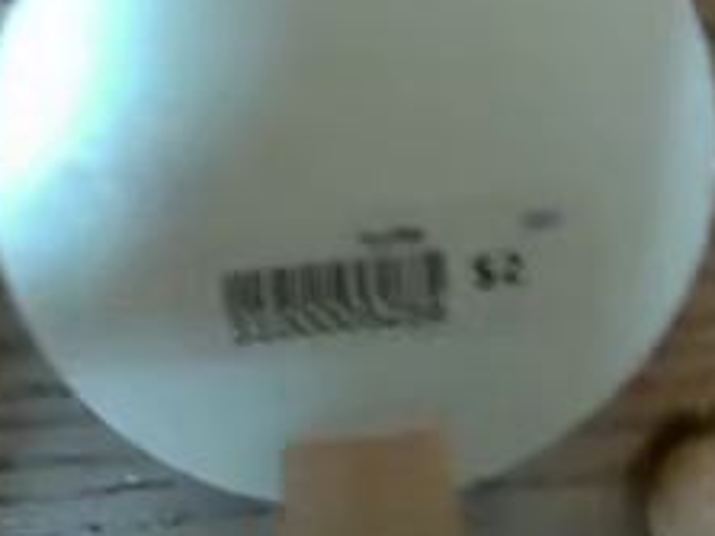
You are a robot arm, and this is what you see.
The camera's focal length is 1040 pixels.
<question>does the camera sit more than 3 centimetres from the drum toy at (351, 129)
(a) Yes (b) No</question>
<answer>(a) Yes</answer>
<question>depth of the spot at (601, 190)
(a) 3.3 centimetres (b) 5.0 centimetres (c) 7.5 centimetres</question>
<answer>(c) 7.5 centimetres</answer>
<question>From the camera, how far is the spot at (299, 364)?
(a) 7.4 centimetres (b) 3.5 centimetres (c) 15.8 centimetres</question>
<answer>(a) 7.4 centimetres</answer>
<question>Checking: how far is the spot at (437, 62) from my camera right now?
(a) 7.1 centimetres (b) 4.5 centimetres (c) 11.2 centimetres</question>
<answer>(a) 7.1 centimetres</answer>
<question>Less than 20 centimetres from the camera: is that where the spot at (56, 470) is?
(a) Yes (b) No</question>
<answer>(a) Yes</answer>
